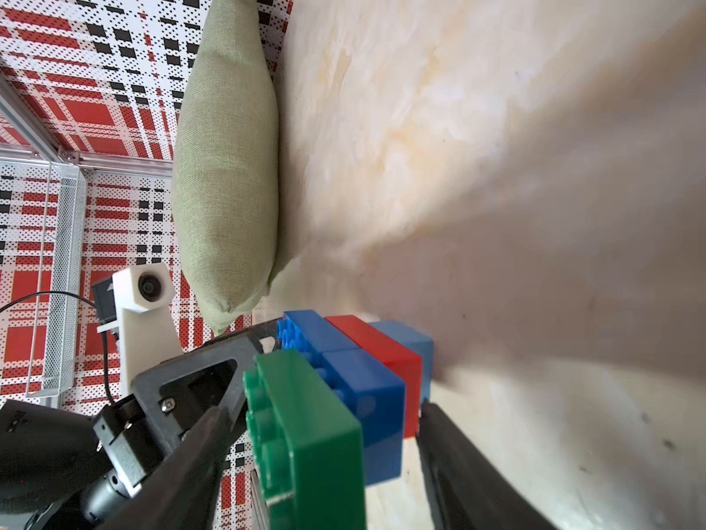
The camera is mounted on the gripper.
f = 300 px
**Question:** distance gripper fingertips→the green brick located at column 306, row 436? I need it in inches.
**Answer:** ~1.3 in.

